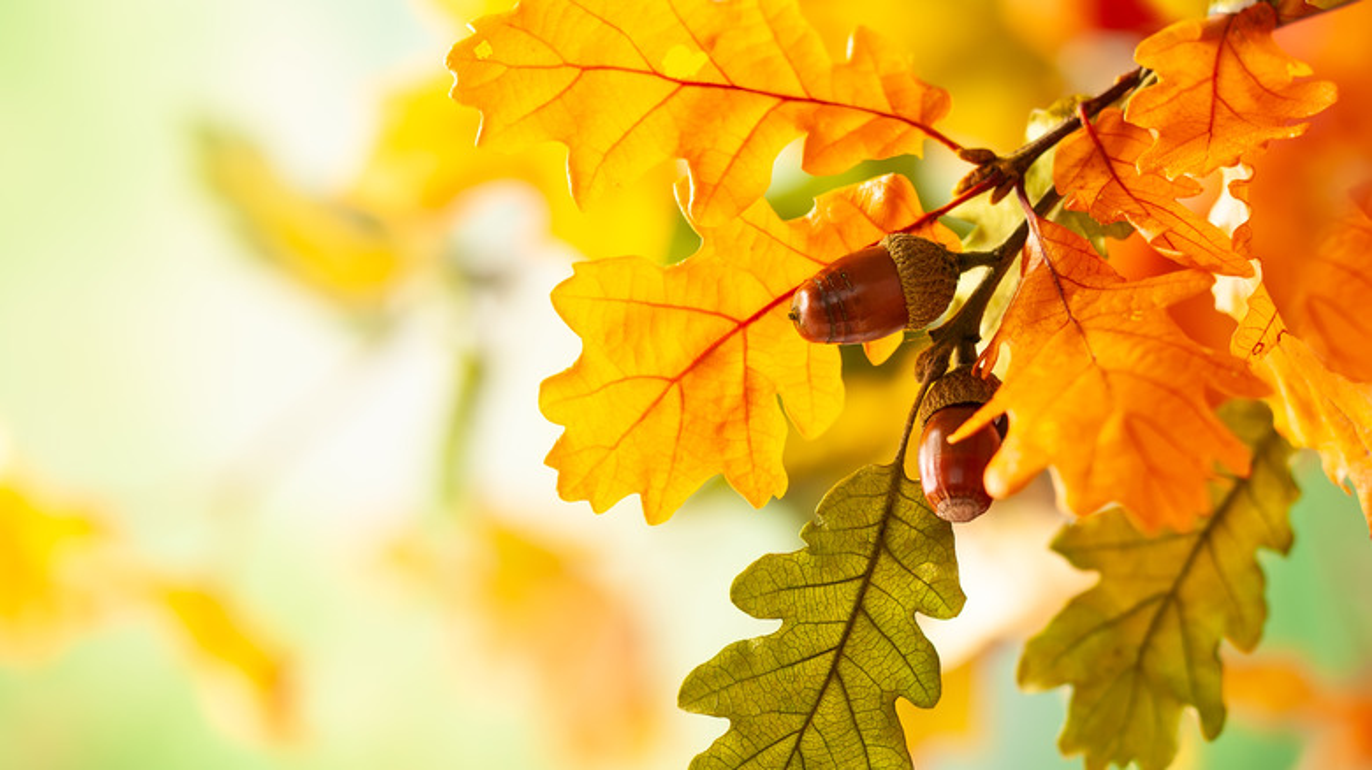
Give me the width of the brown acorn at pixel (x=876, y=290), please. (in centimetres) about 1.3 cm
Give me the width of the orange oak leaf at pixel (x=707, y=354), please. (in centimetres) about 4.6 cm
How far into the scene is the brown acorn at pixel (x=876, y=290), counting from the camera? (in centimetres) about 25.4 cm
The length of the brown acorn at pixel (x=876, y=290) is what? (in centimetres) about 2.6 cm
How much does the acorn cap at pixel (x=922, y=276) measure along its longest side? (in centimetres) about 1.3 cm
